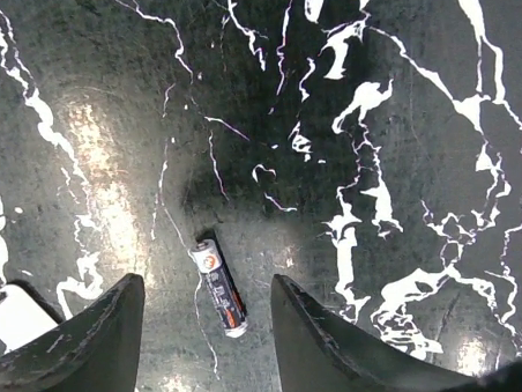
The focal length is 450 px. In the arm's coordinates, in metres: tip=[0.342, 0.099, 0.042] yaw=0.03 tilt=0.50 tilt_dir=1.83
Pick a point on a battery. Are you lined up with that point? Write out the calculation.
Battery: pixel (213, 268)
Going straight down, the gripper lands at: (217, 252)
Gap right in the image: about -0.002 m
Gap up in the image: about -0.006 m
Image right, in the arm's axes = (cos(yaw), sin(yaw)) = (cos(0.03), sin(0.03)) = (1.000, 0.030)
Image up, in the arm's axes = (-sin(yaw), cos(yaw)) = (-0.030, 1.000)
Move = gap right * image right + gap up * image up = -0.002 * (1.000, 0.030) + (-0.006) * (-0.030, 1.000) = (-0.002, -0.006) m
Goal = tip + move = (0.342, 0.099) + (-0.002, -0.006) = (0.340, 0.093) m
Length of the move = sqrt((-0.002)^2 + (-0.006)^2) = 0.006 m
Lined up (within 0.02 m)? 0.006 < 0.02, so yes
